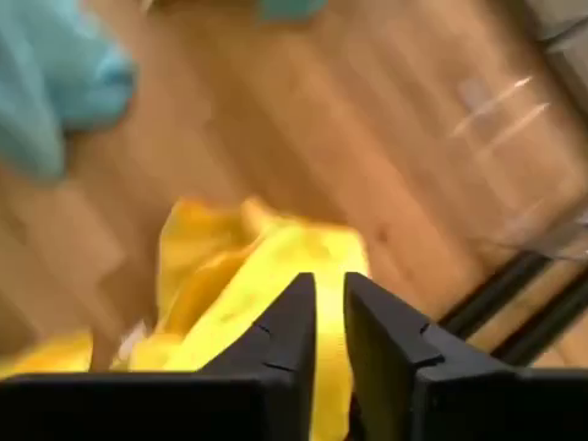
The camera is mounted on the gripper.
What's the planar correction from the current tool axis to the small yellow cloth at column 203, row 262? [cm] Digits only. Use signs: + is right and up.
(-8.1, -8.1)
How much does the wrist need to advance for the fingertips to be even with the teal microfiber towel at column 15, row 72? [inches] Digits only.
7.3
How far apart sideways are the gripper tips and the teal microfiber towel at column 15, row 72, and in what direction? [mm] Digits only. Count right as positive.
-199
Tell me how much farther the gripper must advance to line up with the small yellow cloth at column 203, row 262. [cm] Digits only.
17.7
